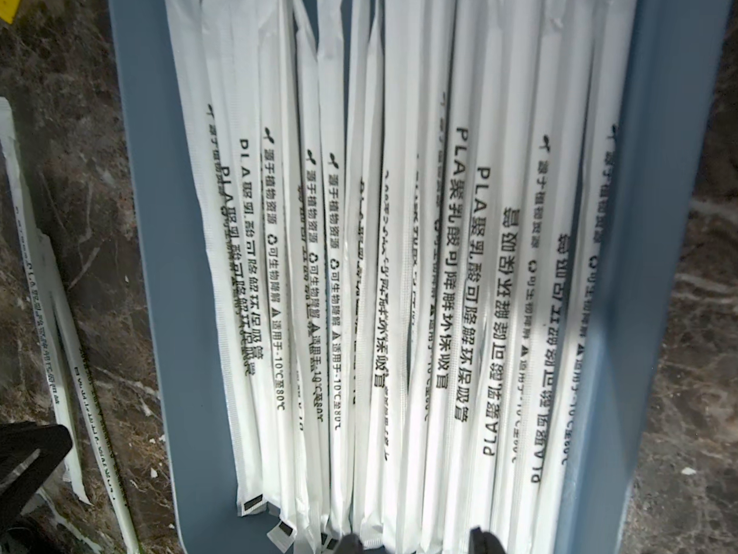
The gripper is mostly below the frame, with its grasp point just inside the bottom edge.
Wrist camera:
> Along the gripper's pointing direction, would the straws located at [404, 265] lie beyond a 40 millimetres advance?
yes
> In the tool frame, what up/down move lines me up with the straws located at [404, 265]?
37 millimetres up
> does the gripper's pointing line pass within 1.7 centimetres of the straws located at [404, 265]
no
